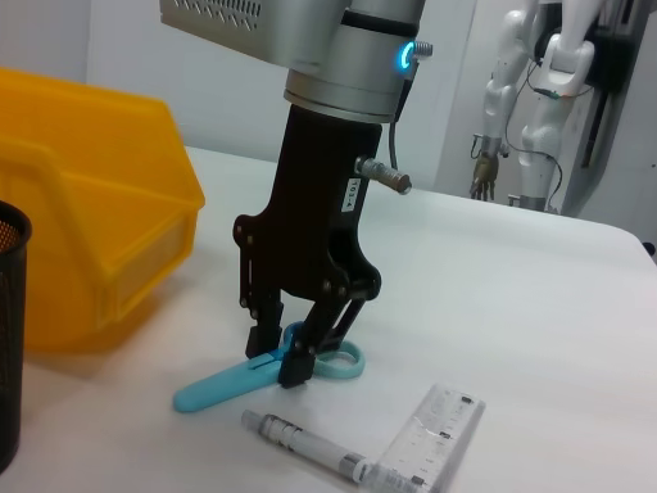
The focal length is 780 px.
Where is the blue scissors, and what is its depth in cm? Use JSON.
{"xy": [258, 371], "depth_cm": 42.2}
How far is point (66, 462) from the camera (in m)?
0.347
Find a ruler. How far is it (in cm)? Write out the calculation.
Pixel: (421, 461)
Endpoints: (403, 430), (454, 469)
Apparent size = sqrt((454 - 403)**2 + (469 - 430)**2) = 64 px
True size ~ 3.0 cm
Depth = focal length * true size / apparent size = 780 * 3.0 / 64 = 36.6 cm
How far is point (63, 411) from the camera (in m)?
0.381
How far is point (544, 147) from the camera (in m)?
1.838
